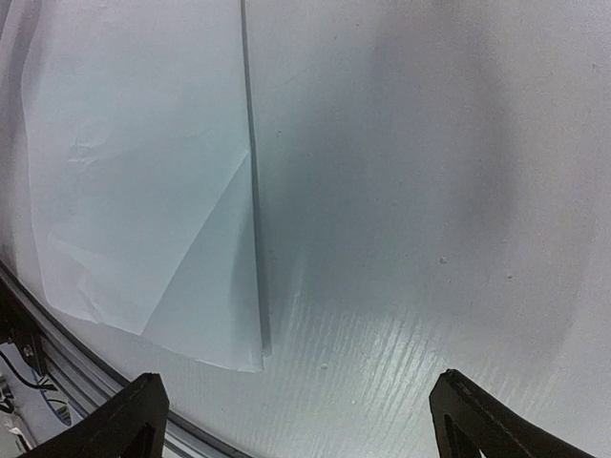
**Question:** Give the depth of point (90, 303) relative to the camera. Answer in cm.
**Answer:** Somewhere near 22cm.

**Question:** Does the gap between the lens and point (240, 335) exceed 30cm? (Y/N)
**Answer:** N.

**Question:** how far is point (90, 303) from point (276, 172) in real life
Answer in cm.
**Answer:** 19cm

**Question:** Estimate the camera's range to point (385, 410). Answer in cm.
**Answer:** Approximately 13cm.

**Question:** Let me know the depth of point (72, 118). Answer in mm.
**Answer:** Somewhere near 199mm.

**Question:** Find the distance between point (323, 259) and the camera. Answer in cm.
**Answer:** Maybe 14cm.

